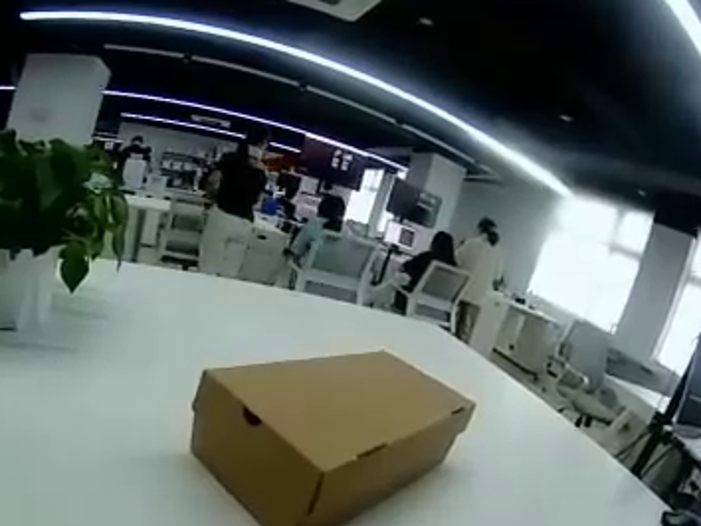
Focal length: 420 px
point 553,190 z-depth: 17.3 feet
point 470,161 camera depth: 19.2 feet
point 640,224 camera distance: 13.6 feet
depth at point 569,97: 11.0 feet
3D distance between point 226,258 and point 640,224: 14.8 feet
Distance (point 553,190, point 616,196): 3.2 feet
